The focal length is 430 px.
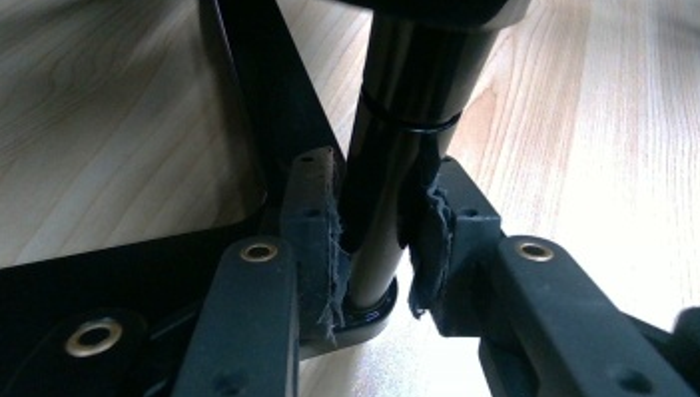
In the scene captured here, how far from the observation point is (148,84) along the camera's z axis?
17.2cm

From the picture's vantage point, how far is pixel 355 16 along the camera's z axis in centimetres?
21.9

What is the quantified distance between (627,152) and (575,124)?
24mm

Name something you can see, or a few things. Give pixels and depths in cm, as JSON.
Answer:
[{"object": "black post", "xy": [389, 176], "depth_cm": 8.2}]

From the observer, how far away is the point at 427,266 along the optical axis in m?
0.087

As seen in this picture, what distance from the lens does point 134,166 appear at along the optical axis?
0.484 ft

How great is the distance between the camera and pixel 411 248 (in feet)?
0.308

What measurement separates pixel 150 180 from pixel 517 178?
0.134 m

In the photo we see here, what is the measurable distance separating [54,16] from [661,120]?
0.281m

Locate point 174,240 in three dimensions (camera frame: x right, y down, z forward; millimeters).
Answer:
(-47, 11, 114)

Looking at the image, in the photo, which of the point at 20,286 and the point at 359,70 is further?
the point at 359,70

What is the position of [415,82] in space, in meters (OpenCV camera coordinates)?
(0.010, -0.018, 0.068)

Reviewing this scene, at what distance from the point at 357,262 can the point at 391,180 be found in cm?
2.4

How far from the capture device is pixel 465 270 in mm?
82

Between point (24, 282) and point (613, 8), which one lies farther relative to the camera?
point (613, 8)

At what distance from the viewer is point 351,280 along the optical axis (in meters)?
0.100

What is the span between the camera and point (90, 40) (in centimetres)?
18.4
